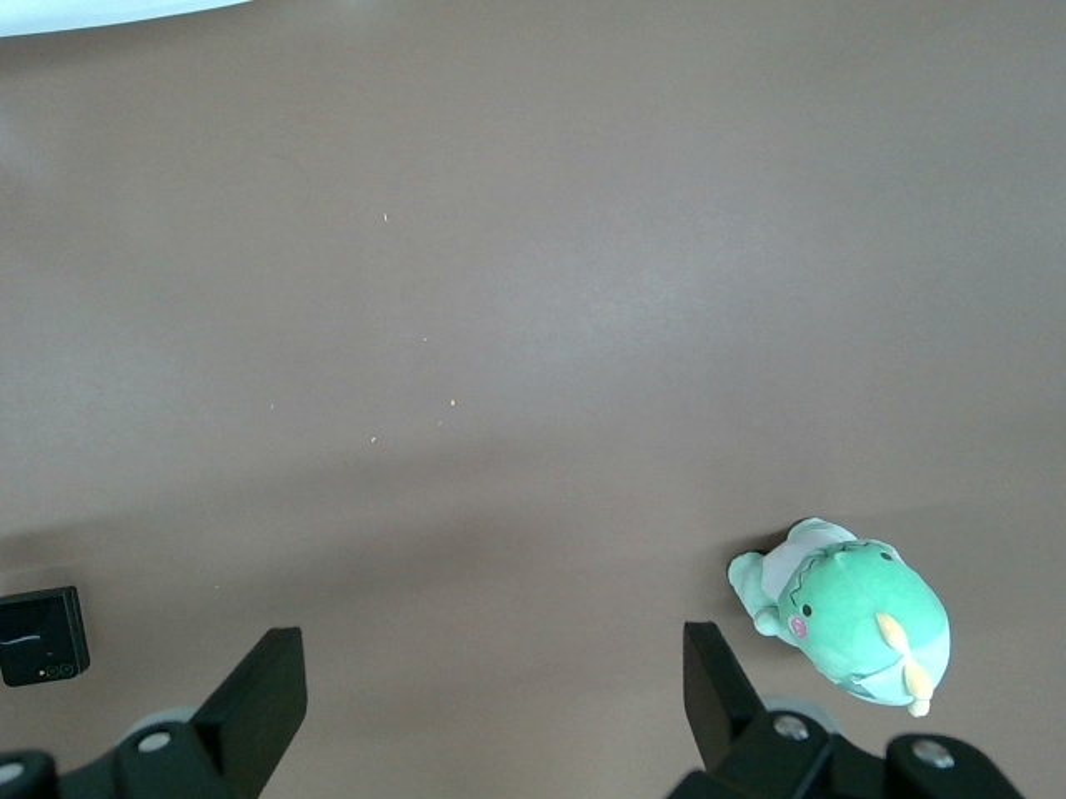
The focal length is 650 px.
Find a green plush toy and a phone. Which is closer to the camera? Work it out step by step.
Green plush toy: pixel (850, 621), depth ≈ 42.6 cm
Phone: pixel (42, 633), depth ≈ 59.3 cm
Depths: 42.6 < 59.3
Answer: green plush toy
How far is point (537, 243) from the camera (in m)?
0.583
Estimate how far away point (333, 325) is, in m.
0.588
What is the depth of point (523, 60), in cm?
57.1
